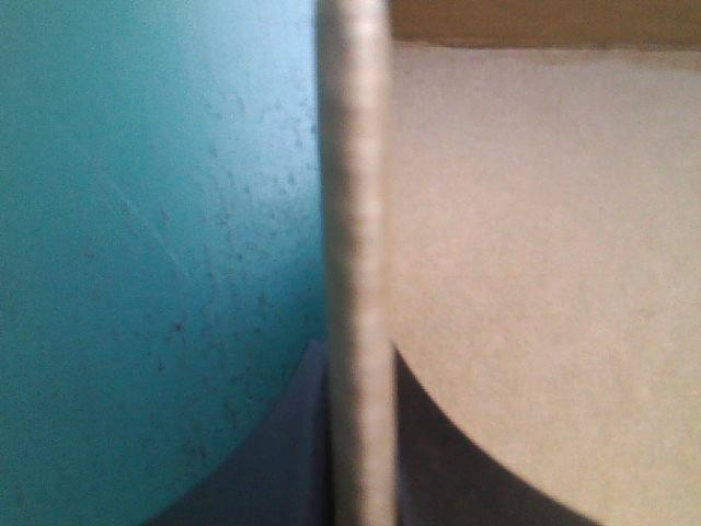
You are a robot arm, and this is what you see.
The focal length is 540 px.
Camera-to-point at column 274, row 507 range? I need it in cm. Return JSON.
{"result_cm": 6.1}
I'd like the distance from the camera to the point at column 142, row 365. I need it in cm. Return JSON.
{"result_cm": 24.8}
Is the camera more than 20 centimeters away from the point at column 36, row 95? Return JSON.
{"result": true}
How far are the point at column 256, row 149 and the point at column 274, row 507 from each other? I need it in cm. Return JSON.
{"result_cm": 20.9}
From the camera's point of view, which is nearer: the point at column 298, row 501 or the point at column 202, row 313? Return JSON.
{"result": "point at column 298, row 501"}
